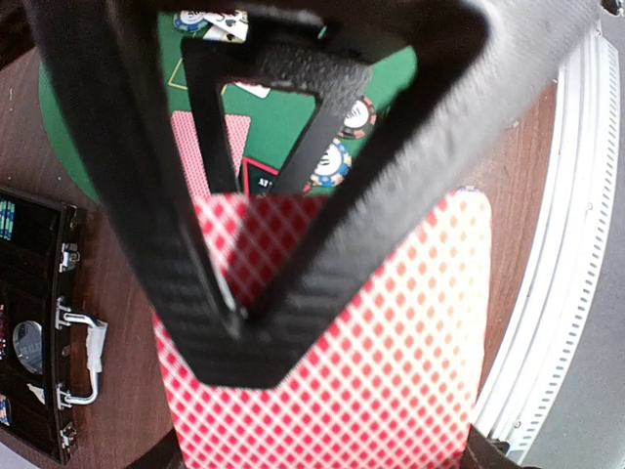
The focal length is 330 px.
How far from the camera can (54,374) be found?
0.764ft

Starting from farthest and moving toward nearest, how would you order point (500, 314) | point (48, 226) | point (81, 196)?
point (500, 314) > point (81, 196) > point (48, 226)

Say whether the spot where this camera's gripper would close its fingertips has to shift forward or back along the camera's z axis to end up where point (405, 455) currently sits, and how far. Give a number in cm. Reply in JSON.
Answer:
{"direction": "back", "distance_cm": 3.6}

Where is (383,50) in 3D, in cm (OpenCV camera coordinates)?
(1.7, -5.4, 8.0)

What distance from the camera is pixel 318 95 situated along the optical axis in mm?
103

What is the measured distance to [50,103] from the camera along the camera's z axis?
0.802 ft

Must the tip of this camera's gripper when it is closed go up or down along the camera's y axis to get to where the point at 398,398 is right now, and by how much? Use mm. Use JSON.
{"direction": "up", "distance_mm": 24}

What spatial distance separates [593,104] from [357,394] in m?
0.469

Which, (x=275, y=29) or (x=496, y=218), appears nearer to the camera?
(x=275, y=29)

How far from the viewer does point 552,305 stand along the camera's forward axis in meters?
0.304

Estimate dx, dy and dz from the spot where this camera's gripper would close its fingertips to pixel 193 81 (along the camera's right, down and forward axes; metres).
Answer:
(-0.043, -0.106, 0.000)

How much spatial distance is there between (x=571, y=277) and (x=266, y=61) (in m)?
0.386

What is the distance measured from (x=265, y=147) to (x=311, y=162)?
17.3cm

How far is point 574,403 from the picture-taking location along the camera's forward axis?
0.318 m

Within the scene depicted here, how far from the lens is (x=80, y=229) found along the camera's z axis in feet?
0.843

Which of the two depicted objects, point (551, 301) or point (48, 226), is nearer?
point (48, 226)

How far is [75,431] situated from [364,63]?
43.7 cm

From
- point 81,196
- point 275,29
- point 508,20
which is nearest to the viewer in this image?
point 508,20

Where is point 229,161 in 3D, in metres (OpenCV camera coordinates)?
(-0.031, -0.028, 0.105)

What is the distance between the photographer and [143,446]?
0.910ft

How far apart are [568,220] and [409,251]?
0.365 m

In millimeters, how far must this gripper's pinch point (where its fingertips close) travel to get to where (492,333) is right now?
276

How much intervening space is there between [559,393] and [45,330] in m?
0.580

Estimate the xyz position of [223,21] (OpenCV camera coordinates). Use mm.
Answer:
(-90, -205, 247)

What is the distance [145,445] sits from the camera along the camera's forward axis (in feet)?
0.910

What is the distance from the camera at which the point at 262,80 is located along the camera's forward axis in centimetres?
9.7

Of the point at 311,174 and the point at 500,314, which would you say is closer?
the point at 311,174
